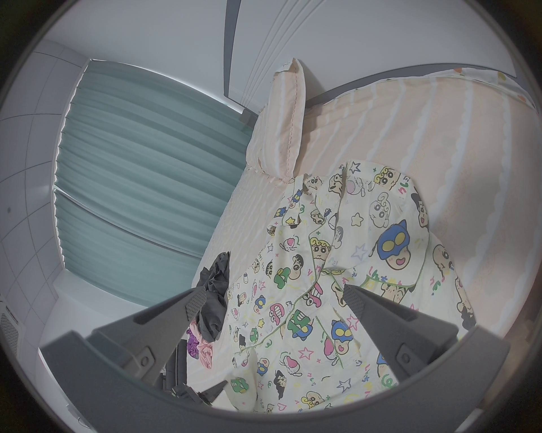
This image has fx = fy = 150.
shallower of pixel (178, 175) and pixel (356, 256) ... pixel (356, 256)
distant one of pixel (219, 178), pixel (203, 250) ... pixel (203, 250)
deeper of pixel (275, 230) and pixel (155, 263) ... pixel (155, 263)
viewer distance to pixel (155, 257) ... 1.59 metres
